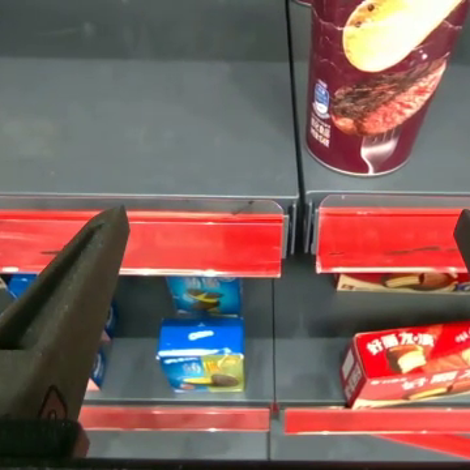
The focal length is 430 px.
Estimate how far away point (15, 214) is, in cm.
23.3
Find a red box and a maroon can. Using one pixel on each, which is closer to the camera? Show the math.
Red box: pixel (410, 364), depth ~ 47.9 cm
Maroon can: pixel (384, 39), depth ~ 18.1 cm
Compare the depths: 18.1 < 47.9
Answer: maroon can
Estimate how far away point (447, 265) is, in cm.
24.7
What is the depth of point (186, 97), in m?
0.29
